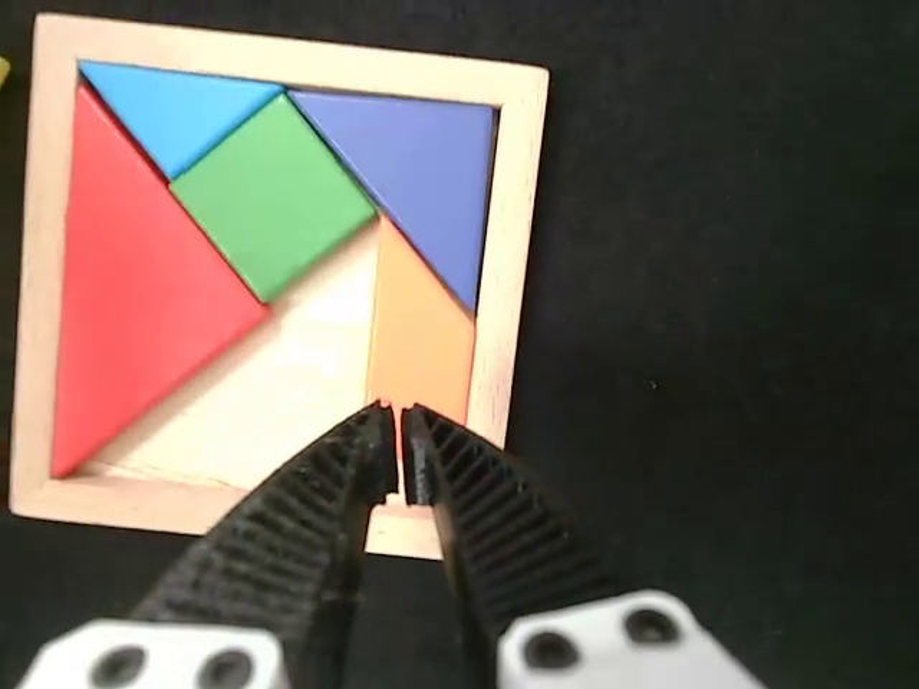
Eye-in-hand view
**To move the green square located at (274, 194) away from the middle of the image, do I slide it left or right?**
Left

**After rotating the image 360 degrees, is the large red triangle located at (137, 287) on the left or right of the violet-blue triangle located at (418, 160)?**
Left

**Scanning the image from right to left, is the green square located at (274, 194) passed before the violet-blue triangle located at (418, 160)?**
No

